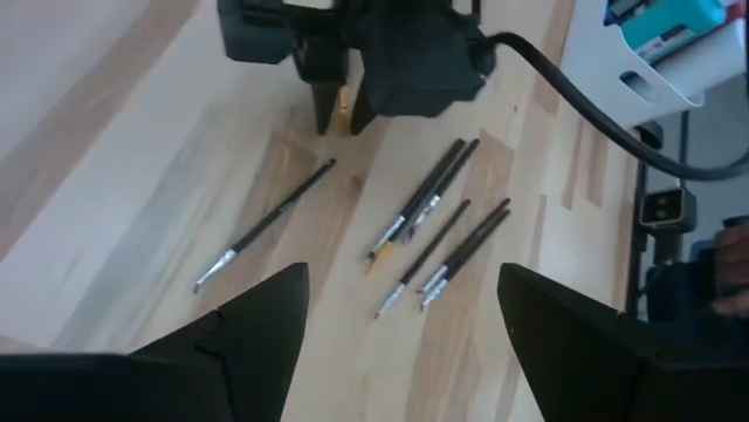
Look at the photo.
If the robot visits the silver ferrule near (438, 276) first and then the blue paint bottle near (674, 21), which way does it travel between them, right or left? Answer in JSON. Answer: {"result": "right"}
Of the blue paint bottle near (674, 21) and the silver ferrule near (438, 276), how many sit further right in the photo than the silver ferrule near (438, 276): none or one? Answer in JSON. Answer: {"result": "one"}
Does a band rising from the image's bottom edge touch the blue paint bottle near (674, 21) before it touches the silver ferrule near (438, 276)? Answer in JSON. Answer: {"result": "no"}
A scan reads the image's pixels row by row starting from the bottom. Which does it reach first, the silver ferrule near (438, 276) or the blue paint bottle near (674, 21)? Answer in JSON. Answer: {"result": "the silver ferrule"}
